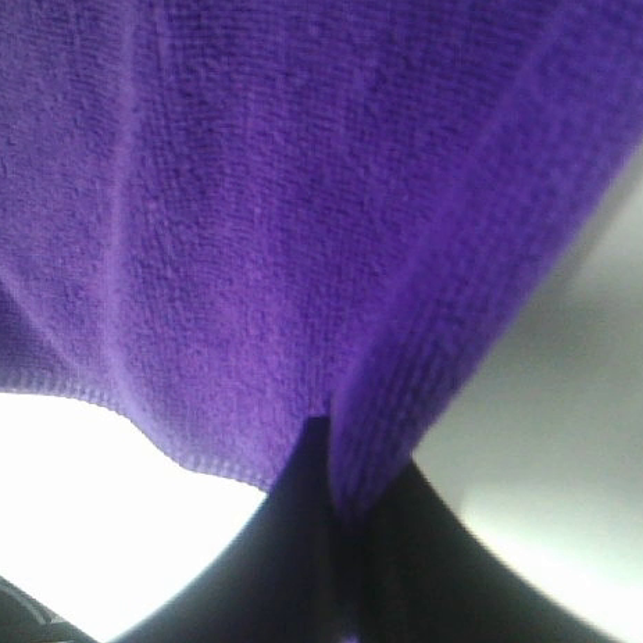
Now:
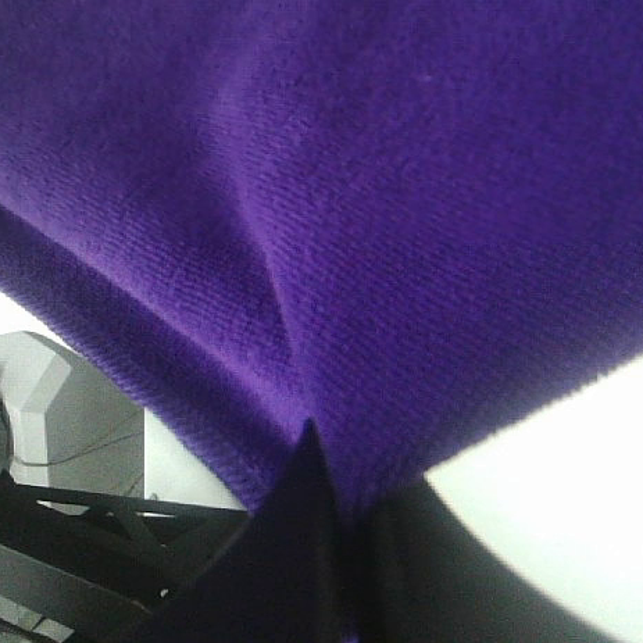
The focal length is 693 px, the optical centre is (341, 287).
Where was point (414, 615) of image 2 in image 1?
on the gripper
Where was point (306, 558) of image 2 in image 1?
on the gripper
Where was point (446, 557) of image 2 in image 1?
on the gripper
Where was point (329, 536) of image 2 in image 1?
on the gripper
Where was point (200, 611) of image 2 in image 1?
on the gripper
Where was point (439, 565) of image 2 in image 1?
on the gripper
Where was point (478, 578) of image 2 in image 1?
on the gripper
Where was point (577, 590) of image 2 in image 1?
out of view
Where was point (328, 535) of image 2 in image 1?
on the gripper
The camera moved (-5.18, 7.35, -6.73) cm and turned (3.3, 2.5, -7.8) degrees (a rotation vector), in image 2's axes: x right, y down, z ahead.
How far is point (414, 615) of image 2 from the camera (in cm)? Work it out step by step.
In image 1: it moves with the camera, so can't triangulate
Estimated depth ≈ 6.4 cm
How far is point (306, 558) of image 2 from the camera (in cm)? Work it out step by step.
In image 1: it moves with the camera, so can't triangulate
Estimated depth ≈ 7.5 cm
